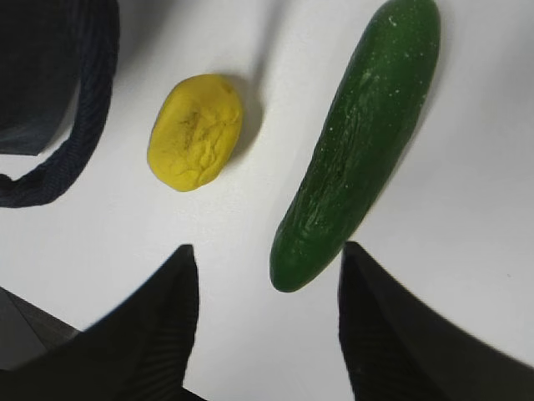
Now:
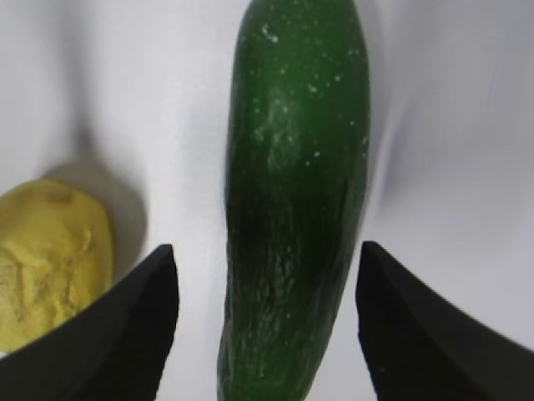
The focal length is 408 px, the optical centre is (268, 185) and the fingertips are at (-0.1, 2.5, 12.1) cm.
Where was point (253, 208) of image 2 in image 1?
[350, 114]
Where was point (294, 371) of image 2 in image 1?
[336, 228]
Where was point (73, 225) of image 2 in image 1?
[232, 104]
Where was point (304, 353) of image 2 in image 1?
[345, 219]
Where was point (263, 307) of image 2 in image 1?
[334, 176]
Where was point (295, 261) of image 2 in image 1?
[363, 151]
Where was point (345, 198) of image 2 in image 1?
[402, 127]
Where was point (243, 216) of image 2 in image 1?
[341, 117]
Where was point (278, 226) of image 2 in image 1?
[361, 128]
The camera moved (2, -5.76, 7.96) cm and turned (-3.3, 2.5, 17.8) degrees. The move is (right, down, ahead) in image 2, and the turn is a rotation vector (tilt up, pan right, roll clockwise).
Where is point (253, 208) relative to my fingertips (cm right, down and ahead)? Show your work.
Match in image 1: (350, 114)
Lens distortion: small
Corrected for the turn = (350, 114) rotated by (3.3, -2.5, -17.8) degrees = (304, 71)
Disparity in y = 71 - 208 = -137 px
Pixels from centre = 71 - 185 = -114 px
Depth = (focal length * move down - pixels from centre * move ahead) / disparity = (408 * (-5.76) - (-114) * 7.96) / (-137) = (-2350.08 - (-907.44)) / (-137) = -1442.64 / (-137) = 10.5 cm
Right of the camera = (x - centre x) * depth / focal length = (253 - 268) * 10.5 / 408 = -0.4 cm
Down from the camera = (y - centre y) * depth / focal length = (208 - 185) * 10.5 / 408 = 0.6 cm
From the fingertips = (right, down, depth) - fingertips = (-0.4, 0.6, 10.5) - (-0.1, 2.5, 12.1) = (-0.3, -1.9, -1.6) cm
Would closing now pinch that exact spot? no
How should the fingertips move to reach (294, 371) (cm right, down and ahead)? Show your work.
Match in image 1: (336, 228)
Lens distortion: small
Corrected for the turn = (336, 228) rotated by (3.3, -2.5, -17.8) degrees = (324, 185)
Disparity in y = 185 - 371 = -186 px
Pixels from centre = 185 - 185 = 0 px
Depth = (focal length * move down - pixels from centre * move ahead) / disparity = (408 * (-5.76) - 0 * 7.96) / (-186) = (-2350.08 - 0) / (-186) = -2350.08 / (-186) = 12.6 cm
Right of the camera = (x - centre x) * depth / focal length = (294 - 268) * 12.6 / 408 = 0.8 cm
Down from the camera = (y - centre y) * depth / focal length = (371 - 185) * 12.6 / 408 = 5.7 cm
From the fingertips = (right, down, depth) - fingertips = (0.8, 5.7, 12.6) - (-0.1, 2.5, 12.1) = (0.9, 3.2, 0.5) cm
Would closing now pinch that exact spot? no
